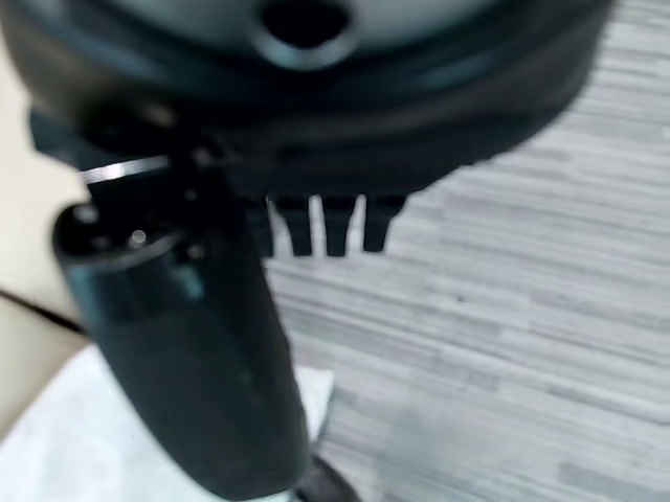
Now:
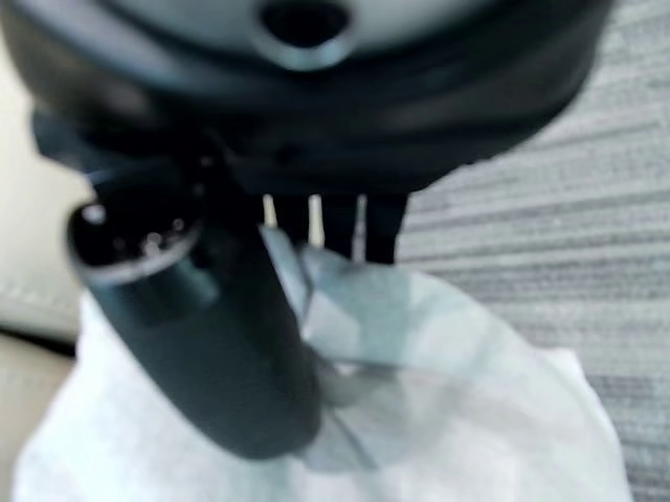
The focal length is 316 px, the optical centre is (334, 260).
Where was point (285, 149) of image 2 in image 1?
on the gripper
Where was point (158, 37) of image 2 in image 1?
on the gripper
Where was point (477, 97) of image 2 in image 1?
on the gripper
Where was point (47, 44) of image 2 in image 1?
on the gripper
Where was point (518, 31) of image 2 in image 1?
on the gripper
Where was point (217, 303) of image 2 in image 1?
on the gripper
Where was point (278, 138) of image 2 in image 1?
on the gripper
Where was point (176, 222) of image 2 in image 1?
on the gripper
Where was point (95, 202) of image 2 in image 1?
on the gripper
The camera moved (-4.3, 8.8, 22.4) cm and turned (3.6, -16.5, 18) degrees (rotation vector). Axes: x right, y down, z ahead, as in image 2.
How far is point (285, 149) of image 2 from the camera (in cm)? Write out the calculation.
In image 1: it moves with the camera, so can't triangulate
Estimated depth ≈ 5.6 cm
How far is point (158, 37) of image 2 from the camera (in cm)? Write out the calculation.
In image 1: it moves with the camera, so can't triangulate
Estimated depth ≈ 4.2 cm
